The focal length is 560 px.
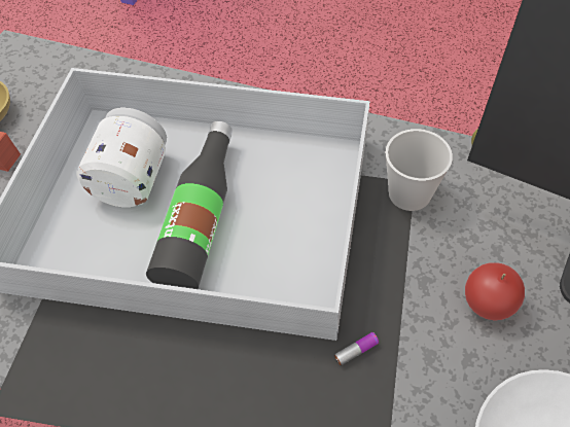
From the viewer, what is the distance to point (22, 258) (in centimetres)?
70.6

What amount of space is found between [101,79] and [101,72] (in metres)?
0.012

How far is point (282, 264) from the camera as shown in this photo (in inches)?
26.79

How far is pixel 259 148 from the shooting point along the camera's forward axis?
30.97 inches

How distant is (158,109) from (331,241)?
0.318 metres

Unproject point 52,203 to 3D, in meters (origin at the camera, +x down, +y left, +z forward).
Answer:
(-0.012, 0.298, 0.751)

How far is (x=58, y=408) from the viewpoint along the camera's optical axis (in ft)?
1.970

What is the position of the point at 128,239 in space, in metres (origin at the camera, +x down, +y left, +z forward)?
(0.033, 0.194, 0.714)

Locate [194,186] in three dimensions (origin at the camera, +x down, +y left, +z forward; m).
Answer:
(-0.031, 0.106, 0.679)

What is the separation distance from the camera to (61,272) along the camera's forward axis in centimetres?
60.8

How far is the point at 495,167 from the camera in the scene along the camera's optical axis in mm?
645

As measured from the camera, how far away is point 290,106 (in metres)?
0.758

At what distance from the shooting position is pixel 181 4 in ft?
6.427

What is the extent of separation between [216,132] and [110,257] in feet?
0.679

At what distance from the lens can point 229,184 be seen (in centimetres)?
75.4

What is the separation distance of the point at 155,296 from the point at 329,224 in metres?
0.231
